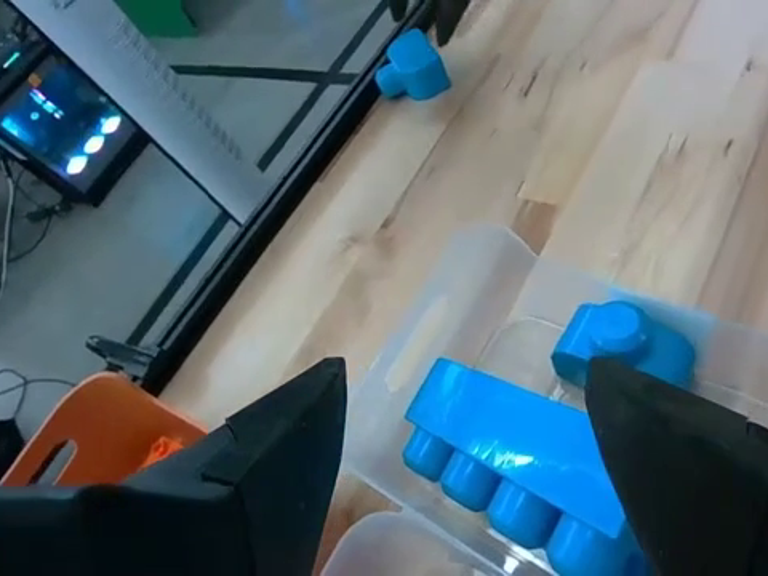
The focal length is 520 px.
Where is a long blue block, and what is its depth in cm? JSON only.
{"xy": [503, 442], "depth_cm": 22.3}
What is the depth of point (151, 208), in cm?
218.0
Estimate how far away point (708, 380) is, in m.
0.27
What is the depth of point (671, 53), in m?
0.39
